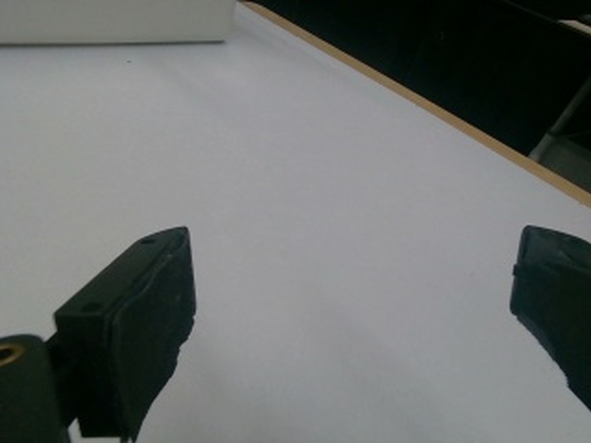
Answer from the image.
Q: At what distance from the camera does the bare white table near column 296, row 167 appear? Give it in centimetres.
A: It's 29.4 cm away.
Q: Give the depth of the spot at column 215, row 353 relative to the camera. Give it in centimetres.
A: About 17.0 cm from the camera.
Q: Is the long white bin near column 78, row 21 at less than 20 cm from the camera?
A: Nope.
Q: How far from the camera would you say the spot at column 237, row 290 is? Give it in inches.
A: About 7.8 in.
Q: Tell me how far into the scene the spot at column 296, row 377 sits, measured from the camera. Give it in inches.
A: It's about 6.7 in away.
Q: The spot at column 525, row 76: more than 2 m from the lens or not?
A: Nope.
